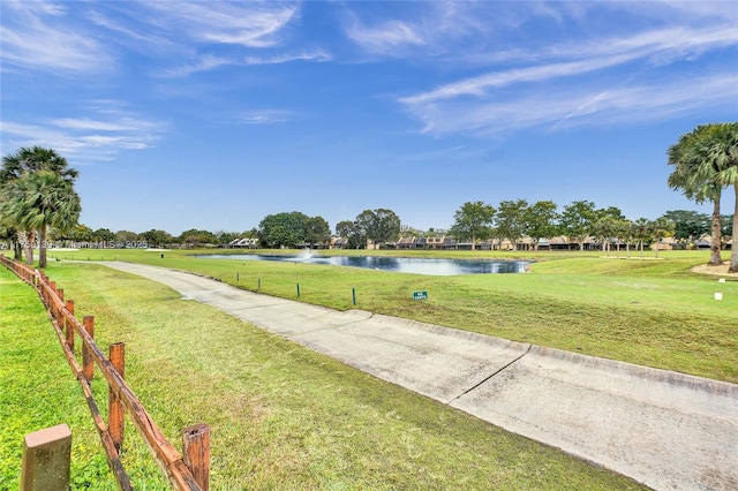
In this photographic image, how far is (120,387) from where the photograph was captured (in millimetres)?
3271

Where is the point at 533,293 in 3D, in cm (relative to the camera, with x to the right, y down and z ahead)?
(606, 177, 1251)

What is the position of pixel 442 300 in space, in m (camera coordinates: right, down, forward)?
(2.80, 2.09, 12.95)

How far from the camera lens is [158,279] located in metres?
23.4

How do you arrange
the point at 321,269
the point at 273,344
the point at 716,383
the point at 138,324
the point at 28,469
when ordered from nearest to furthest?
the point at 28,469 < the point at 716,383 < the point at 273,344 < the point at 138,324 < the point at 321,269

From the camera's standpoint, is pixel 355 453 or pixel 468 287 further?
pixel 468 287

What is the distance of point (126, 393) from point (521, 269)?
4585cm

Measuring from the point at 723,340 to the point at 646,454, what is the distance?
5.48 meters

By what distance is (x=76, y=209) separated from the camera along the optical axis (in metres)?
27.7

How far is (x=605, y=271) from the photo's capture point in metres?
30.1

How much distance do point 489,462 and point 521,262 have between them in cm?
6017

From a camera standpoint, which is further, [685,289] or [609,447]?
[685,289]

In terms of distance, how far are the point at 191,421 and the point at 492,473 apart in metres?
4.01

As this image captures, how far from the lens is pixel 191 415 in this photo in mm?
4934

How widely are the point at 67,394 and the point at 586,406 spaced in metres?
8.30

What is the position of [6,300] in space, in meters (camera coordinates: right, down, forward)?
(-13.45, 2.03, 12.57)

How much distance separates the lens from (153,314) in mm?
11859

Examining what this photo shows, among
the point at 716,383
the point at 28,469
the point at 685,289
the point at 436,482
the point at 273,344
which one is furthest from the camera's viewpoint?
the point at 685,289

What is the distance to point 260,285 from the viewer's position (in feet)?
60.5

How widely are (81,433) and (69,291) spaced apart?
16.8 meters

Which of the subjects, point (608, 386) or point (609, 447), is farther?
point (608, 386)

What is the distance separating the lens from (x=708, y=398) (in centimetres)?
578

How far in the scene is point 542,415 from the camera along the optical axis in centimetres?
539
